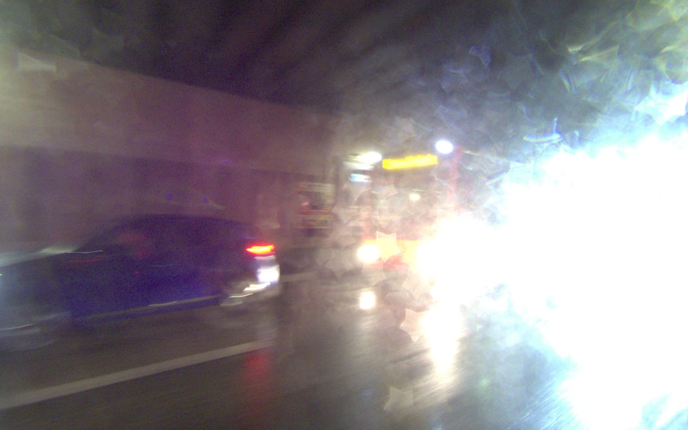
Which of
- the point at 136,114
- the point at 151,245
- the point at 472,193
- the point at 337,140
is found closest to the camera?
the point at 151,245

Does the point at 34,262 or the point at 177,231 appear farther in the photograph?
the point at 177,231

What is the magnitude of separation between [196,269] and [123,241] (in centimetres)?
96

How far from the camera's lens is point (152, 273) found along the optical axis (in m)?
4.91

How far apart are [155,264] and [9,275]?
4.59ft

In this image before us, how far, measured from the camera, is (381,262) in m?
8.88

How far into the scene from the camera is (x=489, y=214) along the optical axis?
28.4 feet

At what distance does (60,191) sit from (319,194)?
7145 mm

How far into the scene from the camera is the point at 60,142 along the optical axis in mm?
8788

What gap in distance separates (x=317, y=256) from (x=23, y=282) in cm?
800

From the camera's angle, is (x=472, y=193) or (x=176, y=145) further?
(x=176, y=145)

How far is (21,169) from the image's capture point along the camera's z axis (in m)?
8.40

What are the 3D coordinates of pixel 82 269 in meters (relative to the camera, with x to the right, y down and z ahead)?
(-2.98, 0.60, 4.44)

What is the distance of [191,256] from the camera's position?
525 cm

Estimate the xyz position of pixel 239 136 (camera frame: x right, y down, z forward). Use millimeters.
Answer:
(-3062, -2210, 11447)

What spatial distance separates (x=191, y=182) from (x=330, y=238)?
4.97 meters

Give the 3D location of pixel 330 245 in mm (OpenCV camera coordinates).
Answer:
(-483, 1028, 13572)

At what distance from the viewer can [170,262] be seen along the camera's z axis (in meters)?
5.09

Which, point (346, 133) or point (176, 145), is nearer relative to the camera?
point (176, 145)

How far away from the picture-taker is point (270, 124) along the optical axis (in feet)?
39.6

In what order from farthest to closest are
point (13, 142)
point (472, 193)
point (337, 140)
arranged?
1. point (337, 140)
2. point (13, 142)
3. point (472, 193)

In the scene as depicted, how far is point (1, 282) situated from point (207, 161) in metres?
7.23

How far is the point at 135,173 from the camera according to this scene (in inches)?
385
